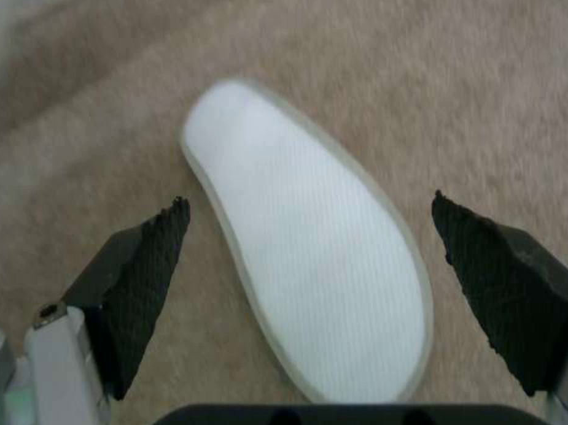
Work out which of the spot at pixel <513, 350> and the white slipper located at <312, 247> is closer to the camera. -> spot at pixel <513, 350>
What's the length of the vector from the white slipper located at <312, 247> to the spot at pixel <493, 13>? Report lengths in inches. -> 13.4
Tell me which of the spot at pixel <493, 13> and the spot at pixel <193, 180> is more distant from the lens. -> spot at pixel <493, 13>
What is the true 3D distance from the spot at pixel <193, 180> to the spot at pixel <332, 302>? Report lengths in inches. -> 6.3
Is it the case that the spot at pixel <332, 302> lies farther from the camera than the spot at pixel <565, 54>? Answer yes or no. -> no
